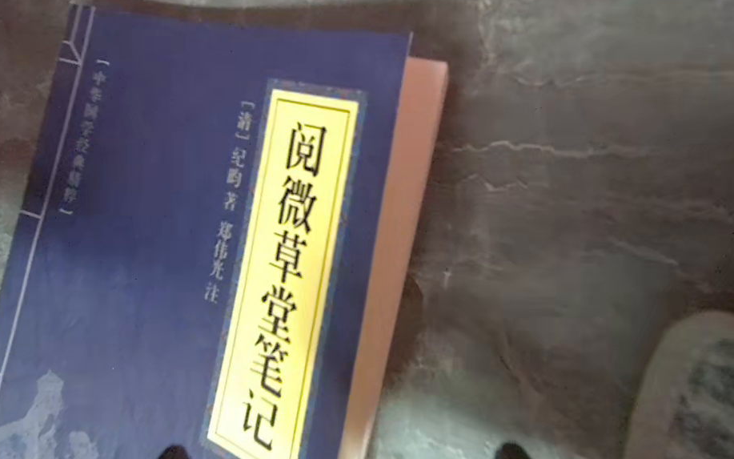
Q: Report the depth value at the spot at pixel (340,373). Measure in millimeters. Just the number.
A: 145
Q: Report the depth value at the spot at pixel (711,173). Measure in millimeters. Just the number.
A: 136
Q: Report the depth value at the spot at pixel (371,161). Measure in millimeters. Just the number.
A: 143
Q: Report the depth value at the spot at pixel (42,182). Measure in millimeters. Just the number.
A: 181
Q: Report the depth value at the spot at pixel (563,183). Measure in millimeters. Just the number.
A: 144
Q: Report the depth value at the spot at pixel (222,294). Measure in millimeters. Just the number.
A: 159
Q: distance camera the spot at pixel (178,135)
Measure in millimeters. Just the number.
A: 166
